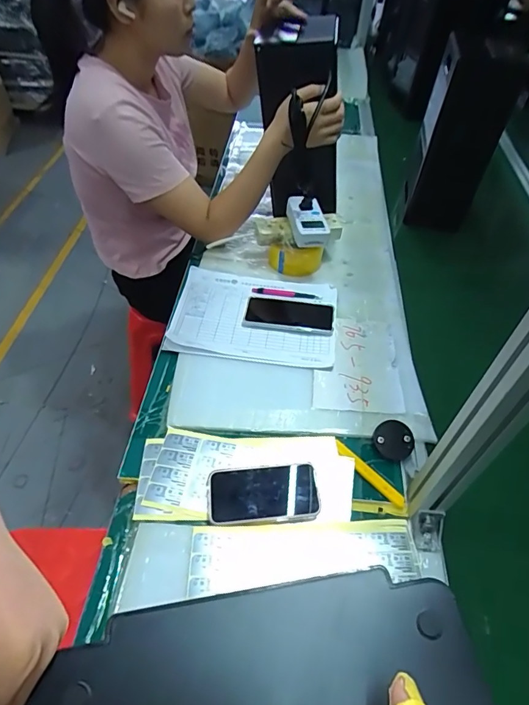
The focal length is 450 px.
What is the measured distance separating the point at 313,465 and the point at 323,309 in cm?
32.0

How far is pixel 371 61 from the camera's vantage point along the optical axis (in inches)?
80.47

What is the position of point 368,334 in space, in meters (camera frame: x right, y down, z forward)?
(0.188, -0.032, 0.812)

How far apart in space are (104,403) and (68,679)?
4.850 ft

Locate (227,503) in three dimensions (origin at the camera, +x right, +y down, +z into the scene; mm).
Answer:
(-50, 202, 599)

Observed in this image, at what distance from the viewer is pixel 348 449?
0.650 meters

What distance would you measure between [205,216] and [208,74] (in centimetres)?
44.7

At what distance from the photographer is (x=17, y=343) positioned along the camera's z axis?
184.6 cm

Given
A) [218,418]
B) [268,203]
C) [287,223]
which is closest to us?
[218,418]

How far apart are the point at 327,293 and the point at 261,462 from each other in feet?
1.248

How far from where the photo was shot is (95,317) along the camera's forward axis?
6.393 ft

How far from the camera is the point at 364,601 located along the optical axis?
0.209m

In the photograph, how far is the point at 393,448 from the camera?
25.75 inches

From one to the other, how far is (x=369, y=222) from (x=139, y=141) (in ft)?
1.768

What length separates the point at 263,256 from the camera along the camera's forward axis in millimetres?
966

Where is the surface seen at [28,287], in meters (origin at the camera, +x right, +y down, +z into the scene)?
(-1.046, -0.285, 2.039)

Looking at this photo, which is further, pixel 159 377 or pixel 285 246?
pixel 285 246

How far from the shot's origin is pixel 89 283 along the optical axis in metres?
2.005

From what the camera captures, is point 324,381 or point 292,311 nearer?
point 324,381

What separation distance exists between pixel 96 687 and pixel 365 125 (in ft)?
5.373

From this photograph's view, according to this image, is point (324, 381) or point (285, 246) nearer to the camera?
point (324, 381)

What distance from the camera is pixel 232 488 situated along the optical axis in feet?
2.000

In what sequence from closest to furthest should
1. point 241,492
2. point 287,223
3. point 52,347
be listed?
point 241,492 < point 287,223 < point 52,347
